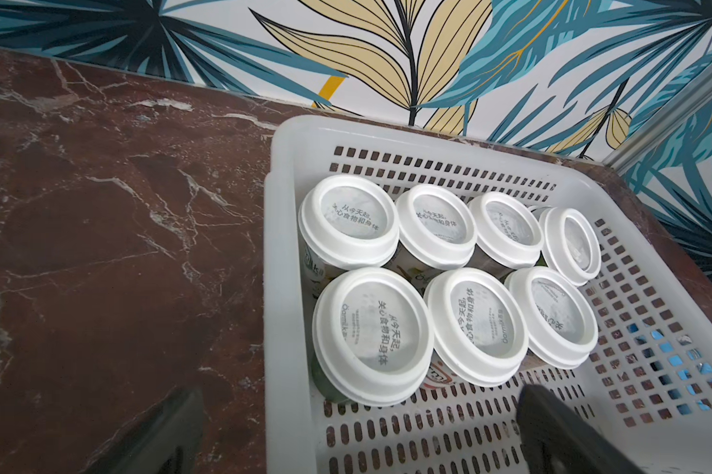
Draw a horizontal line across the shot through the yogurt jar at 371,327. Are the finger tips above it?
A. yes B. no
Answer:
B
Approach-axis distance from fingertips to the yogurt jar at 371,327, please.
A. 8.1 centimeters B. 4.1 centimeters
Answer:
A
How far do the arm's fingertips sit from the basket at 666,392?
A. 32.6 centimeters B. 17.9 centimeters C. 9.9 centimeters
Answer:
A
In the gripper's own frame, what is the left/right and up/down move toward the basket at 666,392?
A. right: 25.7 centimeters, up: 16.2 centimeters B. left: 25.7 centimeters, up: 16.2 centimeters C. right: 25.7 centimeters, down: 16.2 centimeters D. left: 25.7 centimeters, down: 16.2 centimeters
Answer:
C
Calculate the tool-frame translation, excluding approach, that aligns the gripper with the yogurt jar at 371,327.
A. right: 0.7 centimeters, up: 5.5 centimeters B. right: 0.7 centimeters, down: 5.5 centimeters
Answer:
B
